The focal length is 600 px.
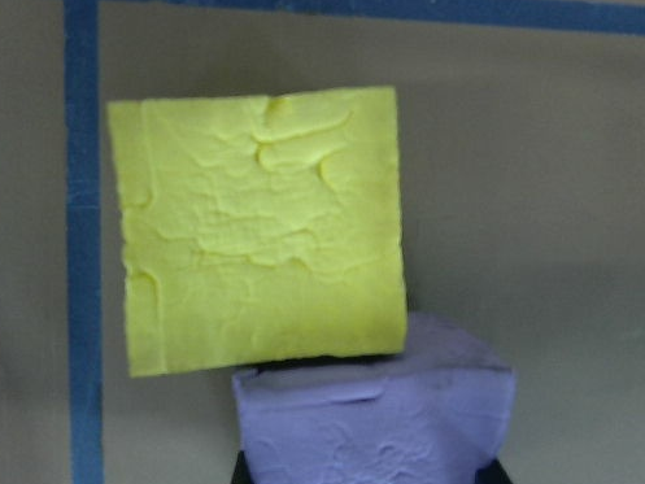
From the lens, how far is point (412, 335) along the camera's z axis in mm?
158

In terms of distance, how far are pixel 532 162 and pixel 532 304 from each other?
1.85 inches

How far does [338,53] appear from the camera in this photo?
18.7cm

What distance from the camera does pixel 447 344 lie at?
0.152 m

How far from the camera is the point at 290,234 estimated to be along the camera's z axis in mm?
131

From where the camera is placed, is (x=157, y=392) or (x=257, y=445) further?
(x=157, y=392)

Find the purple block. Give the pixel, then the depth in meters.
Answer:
(371, 466), 0.136 meters

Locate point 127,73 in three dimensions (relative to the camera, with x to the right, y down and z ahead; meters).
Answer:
(-0.058, -0.050, 0.180)

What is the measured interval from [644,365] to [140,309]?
17.3cm

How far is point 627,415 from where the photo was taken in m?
0.208

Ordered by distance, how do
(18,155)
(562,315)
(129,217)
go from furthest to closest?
(562,315) → (18,155) → (129,217)

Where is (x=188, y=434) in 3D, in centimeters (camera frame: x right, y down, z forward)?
(-4.3, 6.2, 19.0)

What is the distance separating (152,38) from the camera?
181 millimetres

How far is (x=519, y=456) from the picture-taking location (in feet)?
0.670

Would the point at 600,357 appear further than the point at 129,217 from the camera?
Yes

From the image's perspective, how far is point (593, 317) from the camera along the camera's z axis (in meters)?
0.204

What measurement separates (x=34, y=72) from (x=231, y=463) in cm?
13.5

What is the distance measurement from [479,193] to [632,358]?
0.263 ft

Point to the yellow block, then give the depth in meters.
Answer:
[262,229], 0.130 meters
